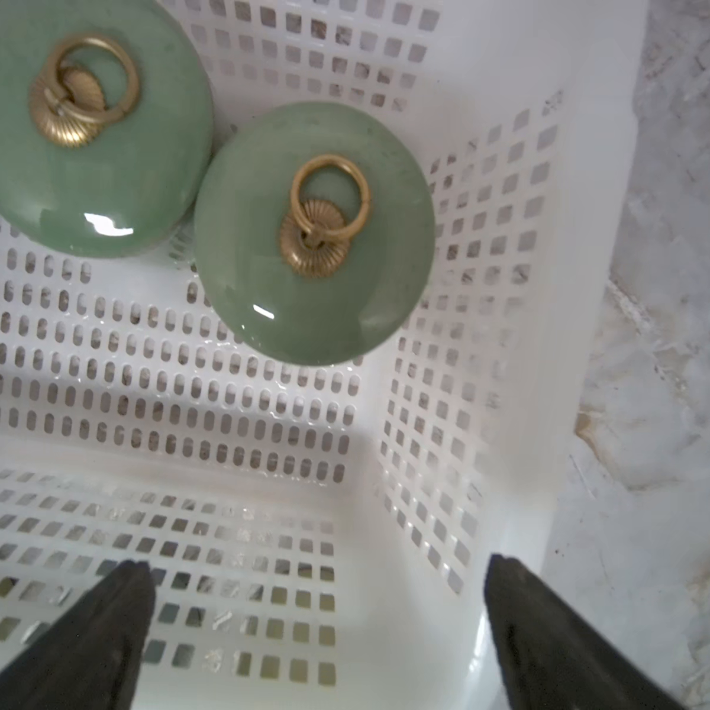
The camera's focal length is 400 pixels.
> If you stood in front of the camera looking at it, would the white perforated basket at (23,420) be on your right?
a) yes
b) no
a
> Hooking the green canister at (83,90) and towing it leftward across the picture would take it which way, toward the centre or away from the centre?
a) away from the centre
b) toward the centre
a
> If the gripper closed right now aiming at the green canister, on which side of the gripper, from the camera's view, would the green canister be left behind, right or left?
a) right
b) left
b
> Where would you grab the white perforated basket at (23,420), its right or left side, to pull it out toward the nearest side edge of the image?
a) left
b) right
a
